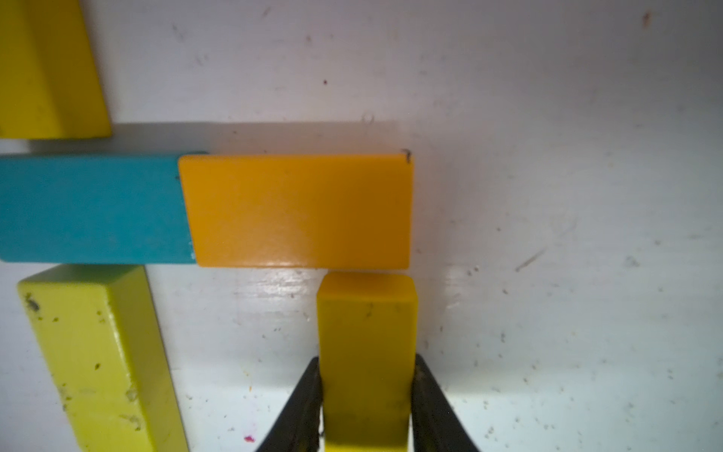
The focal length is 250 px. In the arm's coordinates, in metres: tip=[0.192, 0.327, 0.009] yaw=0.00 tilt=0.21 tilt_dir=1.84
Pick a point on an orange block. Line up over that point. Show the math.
Orange block: at (279, 211)
Where the gripper would land: (362, 369)
Offset right in the image ~ -0.021 m
Offset up in the image ~ 0.059 m
Image right, in the arm's axes = (cos(yaw), sin(yaw)) = (cos(0.00), sin(0.00)) = (1.000, 0.000)
Image up, in the arm's axes = (-sin(yaw), cos(yaw)) = (0.000, 1.000)
Move = offset right * image right + offset up * image up = -0.021 * (1.000, 0.000) + 0.059 * (0.000, 1.000) = (-0.021, 0.059) m
New position = tip + move = (0.192, 0.327) + (-0.021, 0.059) = (0.171, 0.386) m
Distance to move = sqrt((-0.021)**2 + 0.059**2) = 0.063 m
Lined up before the move (within 0.02 m)? 0.063 >= 0.02, so no
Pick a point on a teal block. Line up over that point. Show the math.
Teal block: at (89, 209)
Where the gripper would land: (362, 369)
Offset right in the image ~ -0.074 m
Offset up in the image ~ 0.059 m
Image right, in the arm's axes = (cos(yaw), sin(yaw)) = (cos(0.00), sin(0.00)) = (1.000, 0.000)
Image up, in the arm's axes = (-sin(yaw), cos(yaw)) = (0.000, 1.000)
Move = offset right * image right + offset up * image up = -0.074 * (1.000, 0.000) + 0.059 * (0.000, 1.000) = (-0.074, 0.059) m
New position = tip + move = (0.192, 0.327) + (-0.074, 0.059) = (0.118, 0.386) m
Distance to move = sqrt((-0.074)**2 + 0.059**2) = 0.095 m
Lined up before the move (within 0.02 m)? 0.095 >= 0.02, so no
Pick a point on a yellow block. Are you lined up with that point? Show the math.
Yellow block: at (365, 303)
Where the gripper would land: (362, 369)
Offset right in the image ~ 0.001 m
Offset up in the image ~ 0.035 m
Image right, in the arm's axes = (cos(yaw), sin(yaw)) = (cos(0.00), sin(0.00)) = (1.000, 0.000)
Image up, in the arm's axes = (-sin(yaw), cos(yaw)) = (0.000, 1.000)
Move = offset right * image right + offset up * image up = 0.001 * (1.000, 0.000) + 0.035 * (0.000, 1.000) = (0.001, 0.035) m
New position = tip + move = (0.192, 0.327) + (0.001, 0.035) = (0.193, 0.362) m
Distance to move = sqrt(0.001**2 + 0.035**2) = 0.035 m
Lined up (within 0.02 m)? 0.035 >= 0.02, so no
